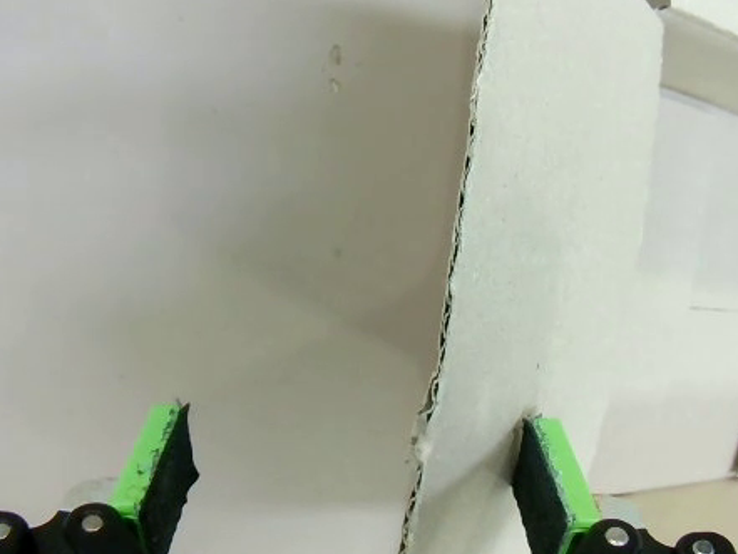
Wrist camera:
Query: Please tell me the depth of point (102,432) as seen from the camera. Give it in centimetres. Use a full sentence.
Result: Seen from the camera, point (102,432) lies at a depth of 27.3 cm.
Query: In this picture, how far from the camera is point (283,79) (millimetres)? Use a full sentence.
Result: Point (283,79) lies at roughly 264 mm from the camera.
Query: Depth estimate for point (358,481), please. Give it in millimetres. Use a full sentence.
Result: Point (358,481) has a depth from the camera of 308 mm.
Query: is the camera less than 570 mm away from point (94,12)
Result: yep
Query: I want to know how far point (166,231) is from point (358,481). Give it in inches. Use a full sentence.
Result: Measured in 3D, the distance from point (166,231) to point (358,481) is 6.3 in.
